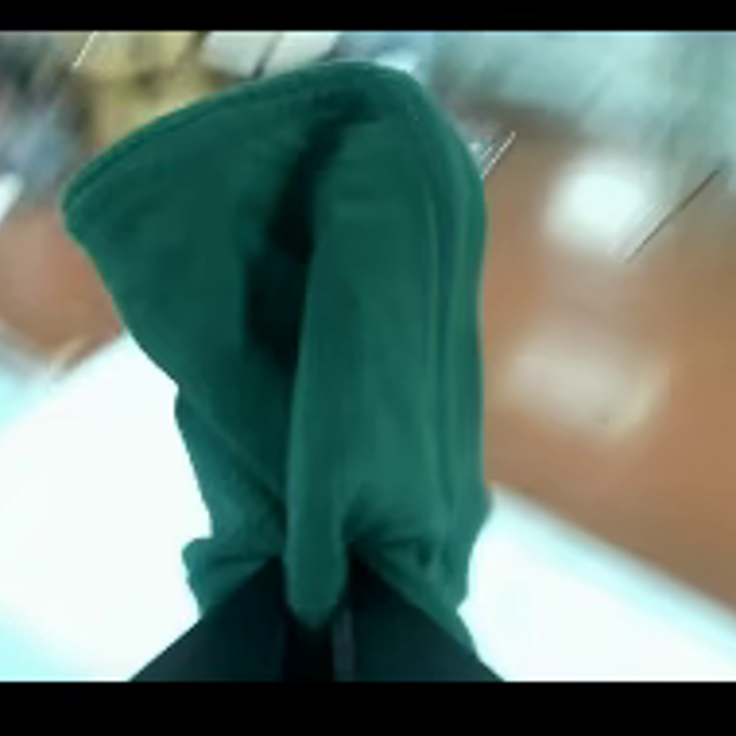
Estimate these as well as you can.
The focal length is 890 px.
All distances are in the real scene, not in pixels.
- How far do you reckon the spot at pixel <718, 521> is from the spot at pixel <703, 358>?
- approx. 21.7 cm
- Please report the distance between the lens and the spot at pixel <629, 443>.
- approx. 87.6 cm
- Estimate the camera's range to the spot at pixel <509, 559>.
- approx. 78.2 cm
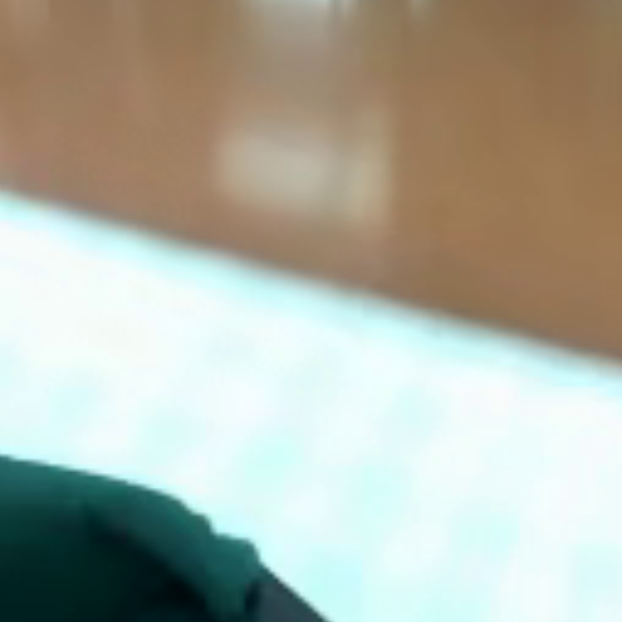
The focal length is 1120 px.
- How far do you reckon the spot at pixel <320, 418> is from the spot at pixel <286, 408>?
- approx. 2.6 cm
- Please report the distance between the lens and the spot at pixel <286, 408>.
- approx. 78.8 cm
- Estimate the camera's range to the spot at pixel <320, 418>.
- approx. 78.2 cm
